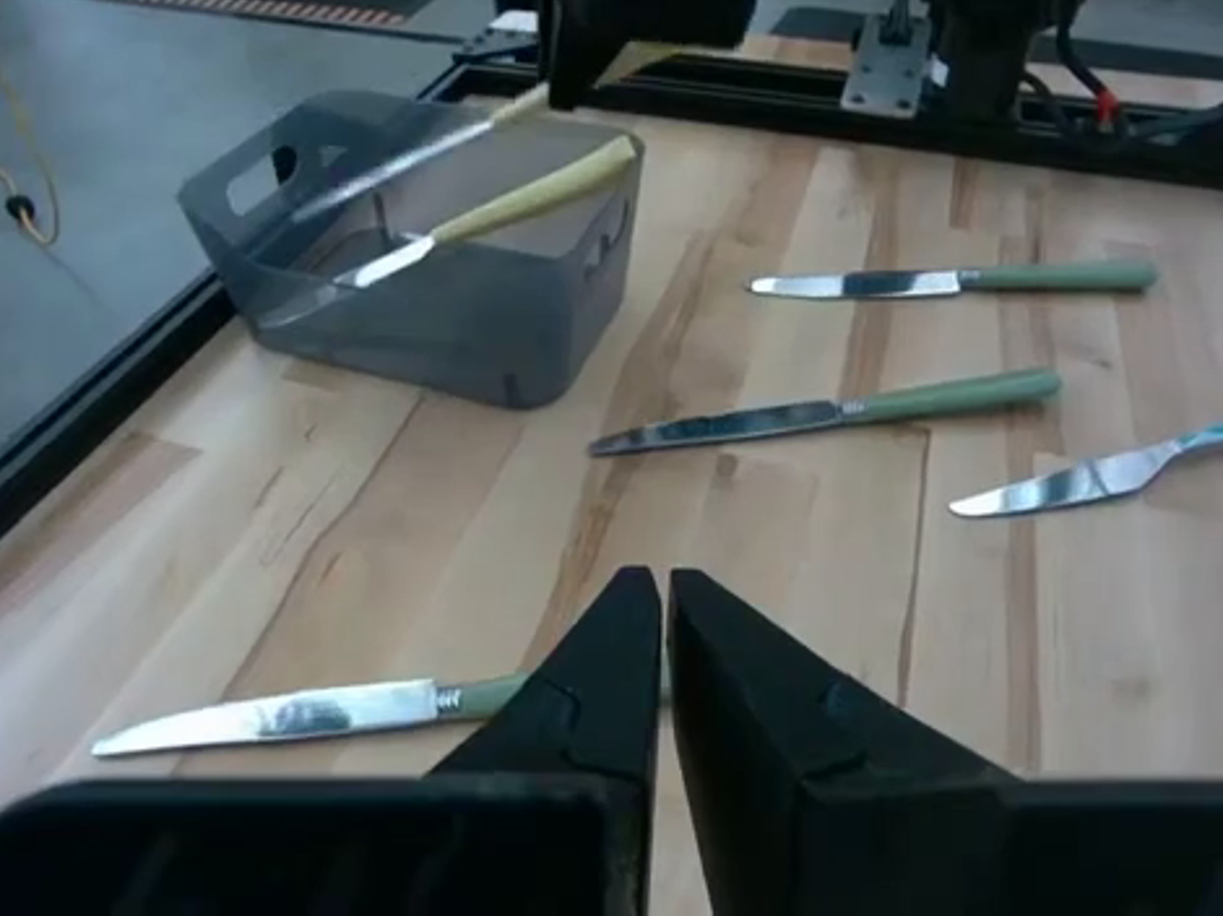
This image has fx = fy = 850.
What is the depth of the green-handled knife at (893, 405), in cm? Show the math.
Actual span ≈ 22.0 cm
Opposite edges: (588, 448), (1060, 382)
Span in the image = sqrt((1060 - 588)^2 + (448 - 382)^2) = 477 px
Depth = focal length * actual span / span in the image = 850 * 22.0 / 477 = 39.2 cm
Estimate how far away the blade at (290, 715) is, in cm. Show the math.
Actual span ≈ 10.8 cm
Opposite edges: (119, 732), (435, 702)
Span in the image = sqrt((435 - 119)^2 + (732 - 702)^2) = 317 px
Depth = focal length * actual span / span in the image = 850 * 10.8 / 317 = 29.0 cm
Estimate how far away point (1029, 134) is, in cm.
54.2
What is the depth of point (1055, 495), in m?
0.348
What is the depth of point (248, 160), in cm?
42.9
